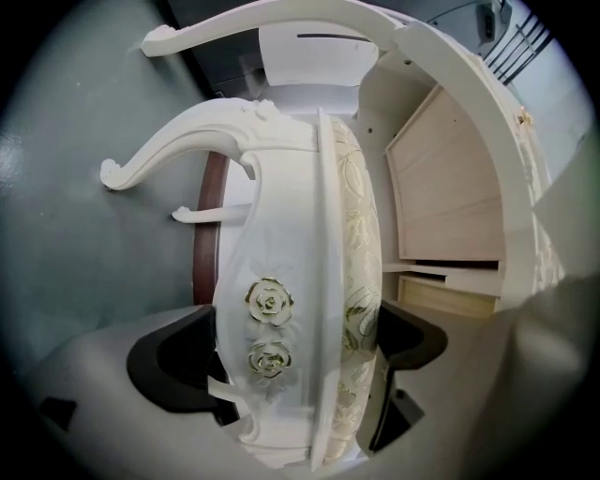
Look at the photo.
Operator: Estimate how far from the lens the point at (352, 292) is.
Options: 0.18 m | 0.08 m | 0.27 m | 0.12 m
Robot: 0.08 m
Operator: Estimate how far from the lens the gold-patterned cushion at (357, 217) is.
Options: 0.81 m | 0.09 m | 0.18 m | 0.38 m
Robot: 0.09 m
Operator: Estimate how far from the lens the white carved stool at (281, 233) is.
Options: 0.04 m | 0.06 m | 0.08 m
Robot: 0.08 m
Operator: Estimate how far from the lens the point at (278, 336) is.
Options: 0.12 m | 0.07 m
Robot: 0.07 m
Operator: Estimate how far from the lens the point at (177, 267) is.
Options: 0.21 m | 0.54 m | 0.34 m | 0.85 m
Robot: 0.34 m
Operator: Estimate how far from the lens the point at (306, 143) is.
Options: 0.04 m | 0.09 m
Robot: 0.09 m
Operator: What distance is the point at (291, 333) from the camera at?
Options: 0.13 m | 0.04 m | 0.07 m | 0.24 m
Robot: 0.07 m
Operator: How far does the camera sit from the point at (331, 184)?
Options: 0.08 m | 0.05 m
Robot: 0.08 m
